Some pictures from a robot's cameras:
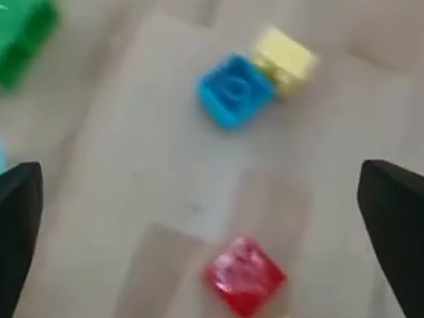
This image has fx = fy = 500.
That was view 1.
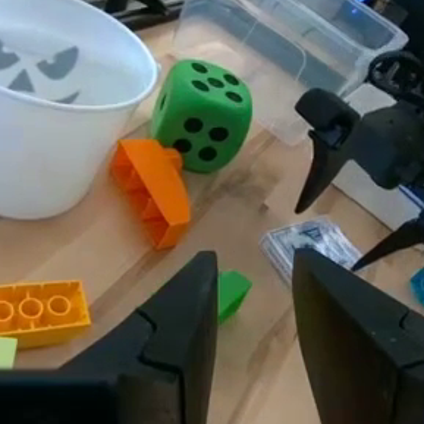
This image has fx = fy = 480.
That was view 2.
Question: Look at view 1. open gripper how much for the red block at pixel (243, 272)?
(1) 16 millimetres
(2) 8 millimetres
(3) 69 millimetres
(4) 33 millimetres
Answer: 4

